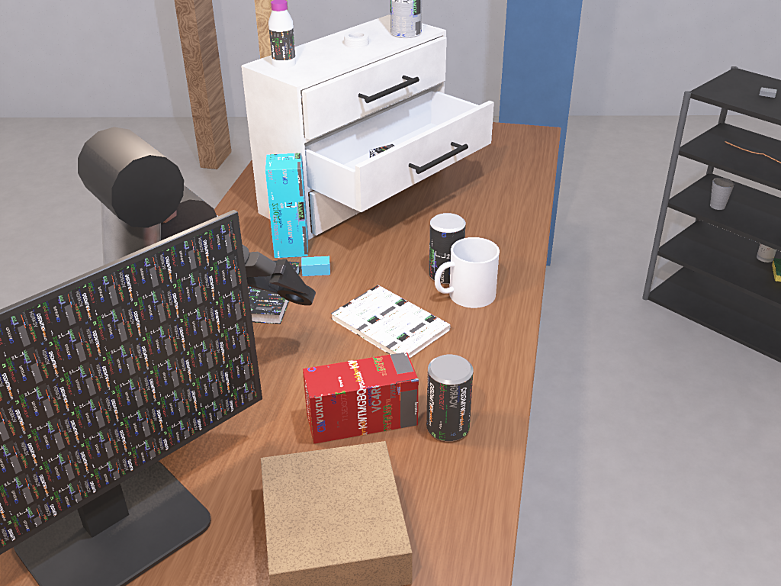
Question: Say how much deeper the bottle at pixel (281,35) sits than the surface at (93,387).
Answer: 0.59 m

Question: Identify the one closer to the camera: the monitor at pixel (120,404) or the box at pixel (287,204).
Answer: the monitor

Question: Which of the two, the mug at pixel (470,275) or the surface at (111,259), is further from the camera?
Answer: the mug at pixel (470,275)

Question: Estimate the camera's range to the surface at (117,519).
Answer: 1.13 m

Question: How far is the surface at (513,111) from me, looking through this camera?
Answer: 2.95 m

